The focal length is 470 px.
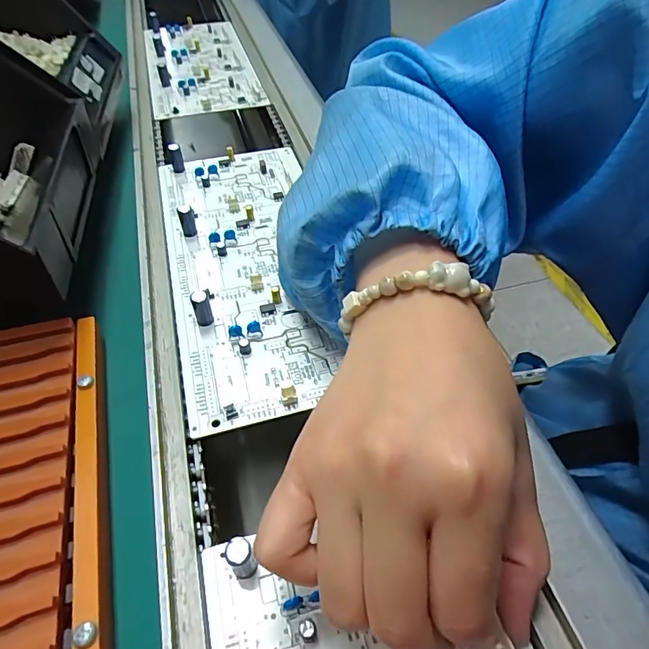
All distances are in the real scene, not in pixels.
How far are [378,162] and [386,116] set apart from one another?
5.2cm

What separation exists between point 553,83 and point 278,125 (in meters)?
0.264

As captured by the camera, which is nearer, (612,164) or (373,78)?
(612,164)

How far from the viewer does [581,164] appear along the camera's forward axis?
0.846ft

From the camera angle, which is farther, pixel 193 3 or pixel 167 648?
pixel 193 3

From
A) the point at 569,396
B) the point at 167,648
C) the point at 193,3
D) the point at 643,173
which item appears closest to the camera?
the point at 167,648

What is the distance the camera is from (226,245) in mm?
319

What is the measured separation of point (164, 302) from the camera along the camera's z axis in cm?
27.8

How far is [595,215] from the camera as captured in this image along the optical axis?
0.245m

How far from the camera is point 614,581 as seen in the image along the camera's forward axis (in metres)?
0.178

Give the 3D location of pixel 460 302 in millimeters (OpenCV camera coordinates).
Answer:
(54, -9, 188)

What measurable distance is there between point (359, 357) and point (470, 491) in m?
0.067

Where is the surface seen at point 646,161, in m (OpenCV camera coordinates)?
(0.145, -0.074, 0.212)

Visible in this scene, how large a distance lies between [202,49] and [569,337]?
1.124 m

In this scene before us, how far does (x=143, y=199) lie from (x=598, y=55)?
0.289 metres

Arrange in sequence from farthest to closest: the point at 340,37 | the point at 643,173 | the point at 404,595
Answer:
the point at 340,37 → the point at 643,173 → the point at 404,595

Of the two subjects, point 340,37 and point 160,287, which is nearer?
point 160,287

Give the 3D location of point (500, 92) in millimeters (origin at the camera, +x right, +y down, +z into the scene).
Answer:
(94, -124, 249)

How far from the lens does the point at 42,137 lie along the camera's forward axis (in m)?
0.290

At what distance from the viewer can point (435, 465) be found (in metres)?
0.131

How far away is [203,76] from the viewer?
49.4cm

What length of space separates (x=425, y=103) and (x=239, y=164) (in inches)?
7.09

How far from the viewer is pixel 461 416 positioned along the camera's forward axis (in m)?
0.141
